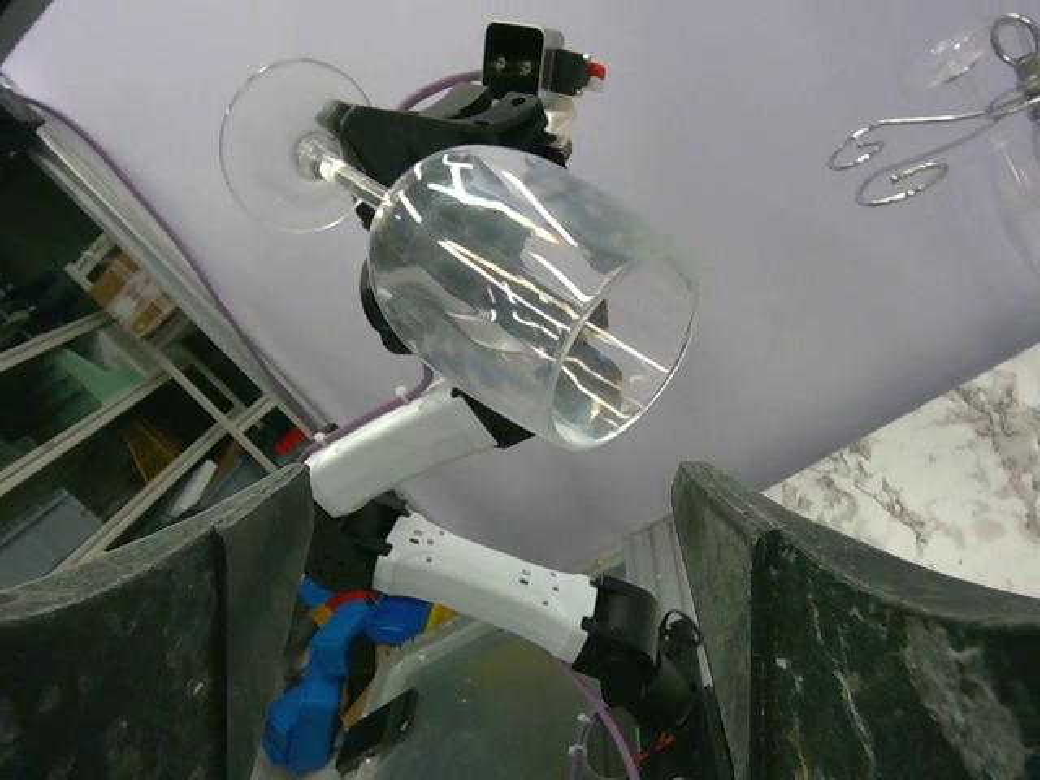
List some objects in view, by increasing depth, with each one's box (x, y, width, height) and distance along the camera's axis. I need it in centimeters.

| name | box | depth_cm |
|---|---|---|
| black smartphone | [336, 689, 82, 85] | 90.0 |
| cardboard box | [89, 252, 88, 86] | 212.3 |
| blue plastic object | [263, 601, 107, 171] | 212.6 |

